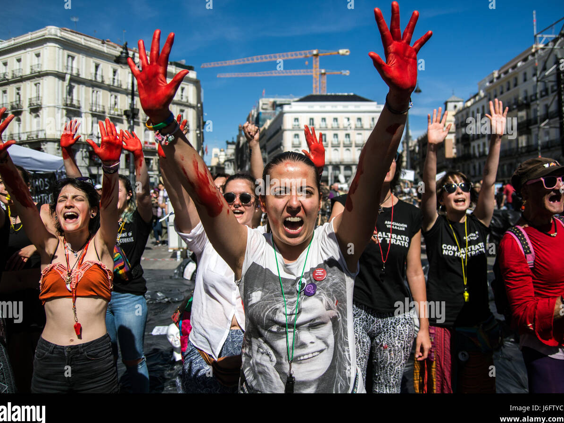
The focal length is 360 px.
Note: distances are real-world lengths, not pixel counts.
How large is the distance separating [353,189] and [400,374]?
185cm

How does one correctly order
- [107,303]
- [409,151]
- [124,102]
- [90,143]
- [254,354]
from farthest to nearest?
1. [124,102]
2. [409,151]
3. [107,303]
4. [90,143]
5. [254,354]

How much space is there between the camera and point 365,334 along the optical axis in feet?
8.86

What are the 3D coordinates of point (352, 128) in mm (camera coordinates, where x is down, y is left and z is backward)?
(-16000, -13666, -70605)

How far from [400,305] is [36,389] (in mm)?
2550

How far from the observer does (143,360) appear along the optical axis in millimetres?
3318

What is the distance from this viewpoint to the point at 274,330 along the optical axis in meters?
1.56

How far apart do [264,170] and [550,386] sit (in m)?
2.24

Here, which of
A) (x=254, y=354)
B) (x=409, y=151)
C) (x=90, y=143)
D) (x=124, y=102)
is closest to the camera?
(x=254, y=354)

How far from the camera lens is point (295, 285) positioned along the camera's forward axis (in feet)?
5.25

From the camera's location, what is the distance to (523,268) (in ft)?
7.84

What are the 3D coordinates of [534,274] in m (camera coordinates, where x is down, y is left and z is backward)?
(0.42, -1.68, -2.44)

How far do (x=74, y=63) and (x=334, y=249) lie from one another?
15.8m

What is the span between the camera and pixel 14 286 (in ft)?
9.91

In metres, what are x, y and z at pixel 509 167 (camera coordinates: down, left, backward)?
(-5.74, -29.47, -47.27)

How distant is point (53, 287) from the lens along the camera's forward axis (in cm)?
246

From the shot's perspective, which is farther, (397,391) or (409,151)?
(409,151)

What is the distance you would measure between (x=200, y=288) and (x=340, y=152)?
70.5 meters

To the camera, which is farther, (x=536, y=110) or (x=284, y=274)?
(x=536, y=110)

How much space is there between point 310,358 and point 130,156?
43.0ft

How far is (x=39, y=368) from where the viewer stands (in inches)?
93.6

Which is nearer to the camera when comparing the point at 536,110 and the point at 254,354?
the point at 254,354

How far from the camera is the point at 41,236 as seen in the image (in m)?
2.53
